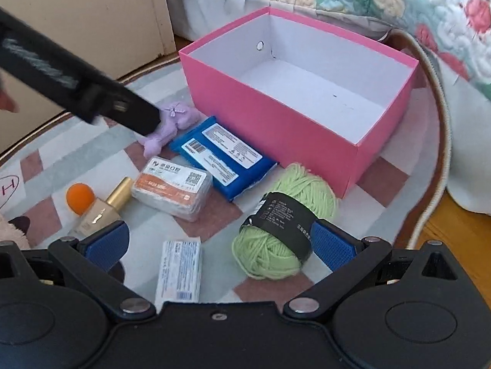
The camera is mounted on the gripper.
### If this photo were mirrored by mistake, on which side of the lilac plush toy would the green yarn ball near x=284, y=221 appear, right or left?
Left

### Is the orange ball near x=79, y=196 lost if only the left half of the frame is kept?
No

